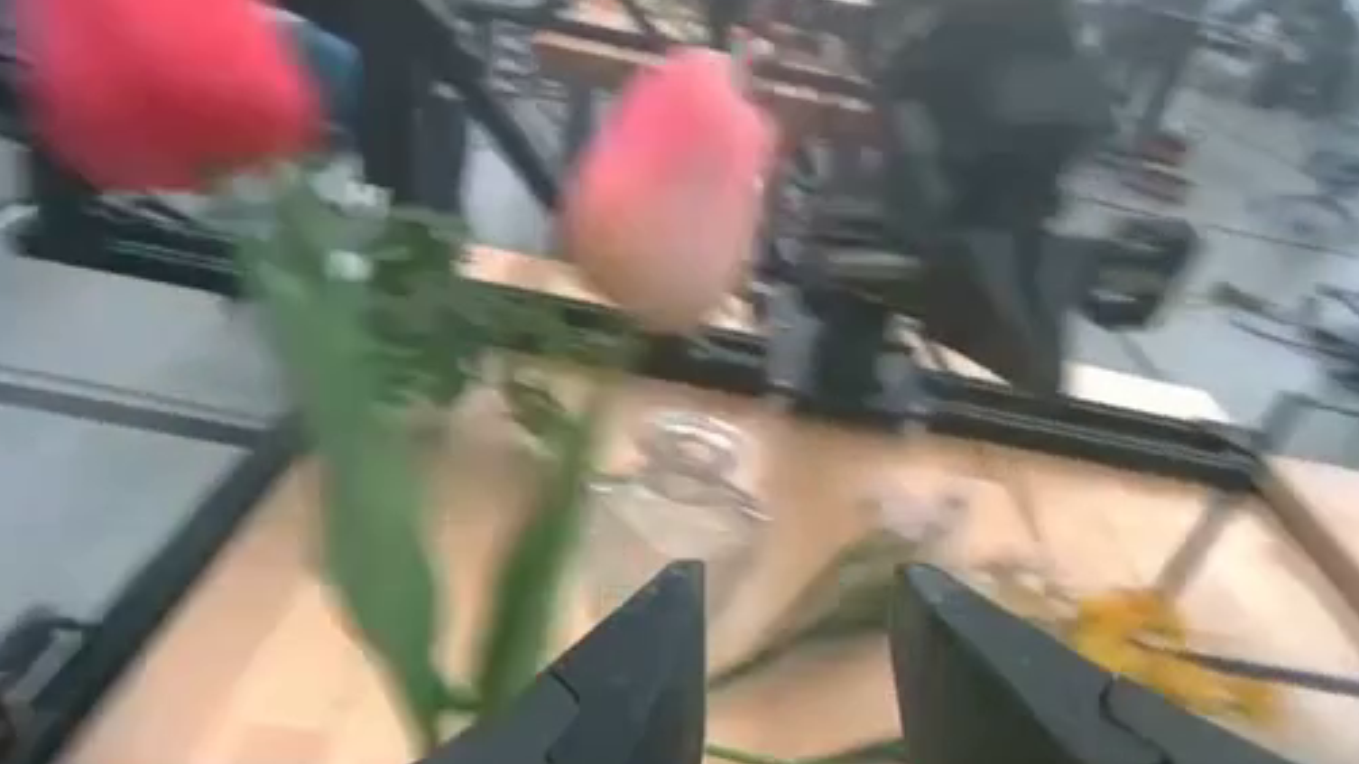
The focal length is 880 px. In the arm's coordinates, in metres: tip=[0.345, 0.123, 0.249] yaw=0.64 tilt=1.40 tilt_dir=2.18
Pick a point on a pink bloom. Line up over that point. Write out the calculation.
Pink bloom: pixel (667, 180)
Spot straight below the gripper: below the picture
Gap right in the picture: about -0.024 m
Gap up in the picture: about 0.064 m
Picture right, in the arm's axes = (cos(yaw), sin(yaw)) = (cos(0.64), sin(0.64)) = (0.802, 0.597)
Picture up, in the arm's axes = (-sin(yaw), cos(yaw)) = (-0.597, 0.802)
Move = gap right * picture right + gap up * picture up = -0.024 * (0.802, 0.597) + 0.064 * (-0.597, 0.802) = (-0.057, 0.037) m
New position = tip + move = (0.345, 0.123) + (-0.057, 0.037) = (0.288, 0.160) m
Length of the move = sqrt((-0.057)^2 + 0.037^2) = 0.068 m
Lined up already (within 0.02 m)? 0.068 >= 0.02, so no
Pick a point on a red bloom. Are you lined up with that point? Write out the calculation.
Red bloom: pixel (152, 77)
Spot straight below the gripper: below the picture
Gap right in the picture: about -0.104 m
Gap up in the picture: about 0.060 m
Picture right, in the arm's axes = (cos(yaw), sin(yaw)) = (cos(0.64), sin(0.64)) = (0.802, 0.597)
Picture up, in the arm's axes = (-sin(yaw), cos(yaw)) = (-0.597, 0.802)
Move = gap right * picture right + gap up * picture up = -0.104 * (0.802, 0.597) + 0.060 * (-0.597, 0.802) = (-0.119, -0.014) m
New position = tip + move = (0.345, 0.123) + (-0.119, -0.014) = (0.226, 0.109) m
Length of the move = sqrt((-0.119)^2 + (-0.014)^2) = 0.120 m
Lined up (within 0.02 m)? 0.120 >= 0.02, so no
